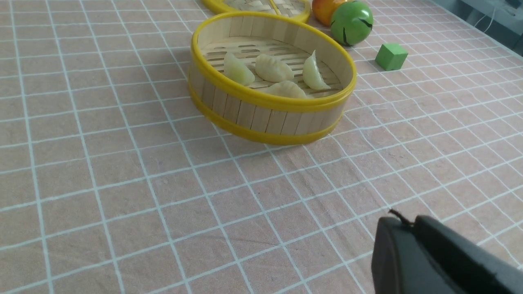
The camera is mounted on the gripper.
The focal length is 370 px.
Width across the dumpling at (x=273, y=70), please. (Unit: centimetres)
3.1 centimetres.
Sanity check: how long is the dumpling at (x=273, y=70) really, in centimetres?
5.4 centimetres.
